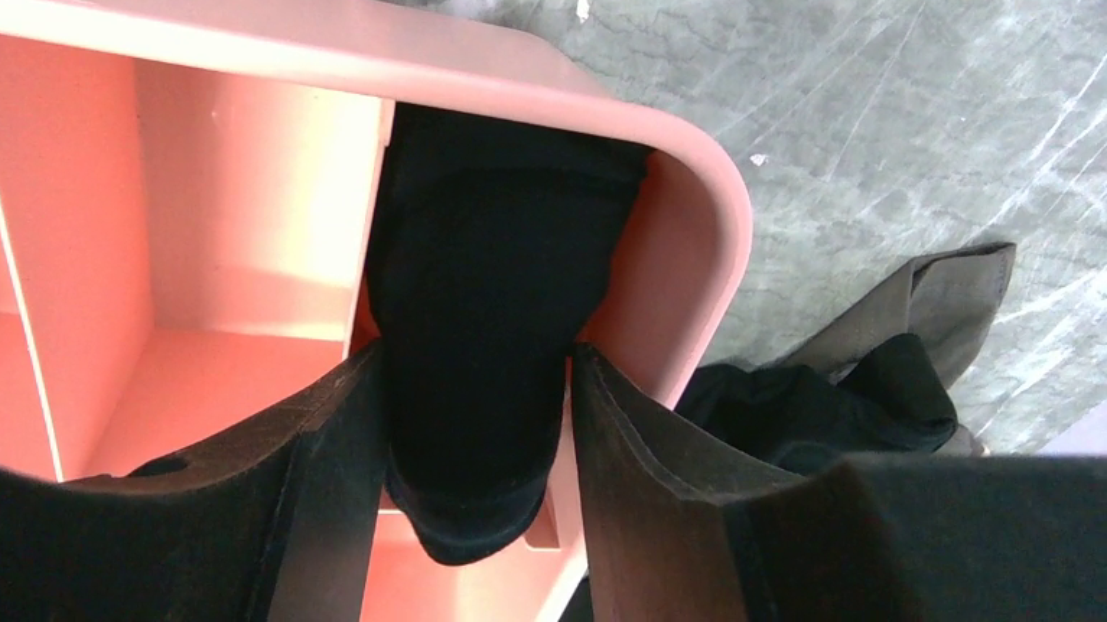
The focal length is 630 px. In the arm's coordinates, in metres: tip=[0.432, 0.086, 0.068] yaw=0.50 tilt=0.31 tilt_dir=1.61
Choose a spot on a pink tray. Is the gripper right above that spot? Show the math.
Pink tray: pixel (246, 39)
Spot straight below the gripper: (482, 351)
Gap right in the picture ≈ -0.031 m
Gap up in the picture ≈ 0.079 m
Picture right, in the arm's axes = (cos(yaw), sin(yaw)) = (cos(0.50), sin(0.50)) = (0.878, 0.479)
Picture up, in the arm's axes = (-sin(yaw), cos(yaw)) = (-0.479, 0.878)
Move = gap right · picture right + gap up · picture up = -0.031 · (0.878, 0.479) + 0.079 · (-0.479, 0.878) = (-0.065, 0.055) m
New position = tip + move = (0.432, 0.086) + (-0.065, 0.055) = (0.367, 0.141) m
Length of the move = √((-0.065)² + 0.055²) = 0.085 m
Lined up (within 0.02 m)? 0.085 ≥ 0.02, so no
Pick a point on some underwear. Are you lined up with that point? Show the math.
Underwear: pixel (489, 261)
Spot straight below the gripper: (482, 351)
Gap right in the picture ≈ 0.001 m
Gap up in the picture ≈ 0.031 m
Picture right, in the arm's axes = (cos(yaw), sin(yaw)) = (cos(0.50), sin(0.50)) = (0.878, 0.479)
Picture up, in the arm's axes = (-sin(yaw), cos(yaw)) = (-0.479, 0.878)
Move = gap right · picture right + gap up · picture up = 0.001 · (0.878, 0.479) + 0.031 · (-0.479, 0.878) = (-0.014, 0.028) m
New position = tip + move = (0.432, 0.086) + (-0.014, 0.028) = (0.418, 0.114) m
Length of the move = √((-0.014)² + 0.028²) = 0.031 m
Lined up (within 0.02 m)? 0.031 ≥ 0.02, so no
